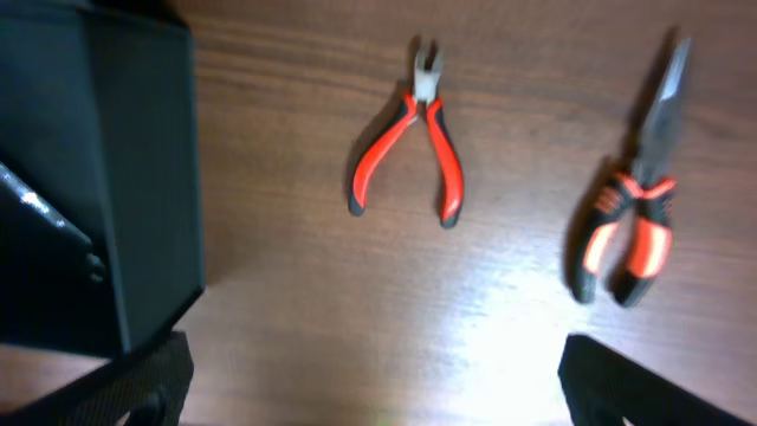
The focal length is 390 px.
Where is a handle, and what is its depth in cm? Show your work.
Location: (434, 116)
Edge pixels: (438, 98), (455, 223)
Span in pixels = √((455 - 438)² + (223 - 98)²) = 126 px
Real span ≈ 7.8 cm
Distance = focal length × real span / span in pixels = 390 × 7.8 / 126 = 24.1 cm
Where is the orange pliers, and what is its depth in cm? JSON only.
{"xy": [427, 76], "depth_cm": 22.0}
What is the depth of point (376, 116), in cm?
23.9
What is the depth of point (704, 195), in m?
0.244
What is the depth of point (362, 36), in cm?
22.4
